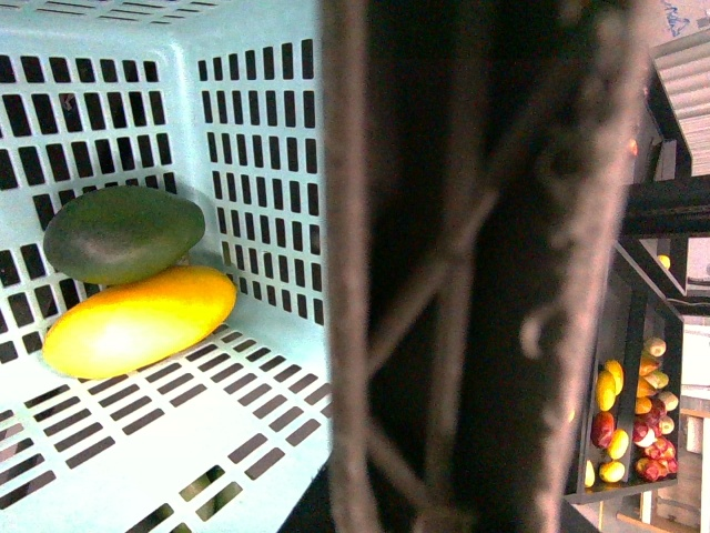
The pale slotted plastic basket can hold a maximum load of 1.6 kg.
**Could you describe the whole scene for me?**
The camera looks down into a pale plastic basket with slotted sides, where two oblong pieces of produce rest in a corner. A dark, out-of-focus object blocks the middle of the view. Beyond it on the right, a dark container holds a colourful mix of red, yellow and orange fruit or imitation fruit.

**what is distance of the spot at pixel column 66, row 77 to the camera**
24.4 cm

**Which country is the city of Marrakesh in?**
Marrakesh is in Morocco.

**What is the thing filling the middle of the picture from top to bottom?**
A dark, blurry close-up object, possibly part of the gripper

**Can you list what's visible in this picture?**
There is a pale blue slotted plastic basket holding a dark green fruit and a yellow one, a large dark blurry object up close, and a dark bin of assorted fruit on the right.

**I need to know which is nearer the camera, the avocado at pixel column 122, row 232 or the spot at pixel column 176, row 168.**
The avocado at pixel column 122, row 232

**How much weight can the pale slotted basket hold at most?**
The basket can hold at most 1.6 kg.

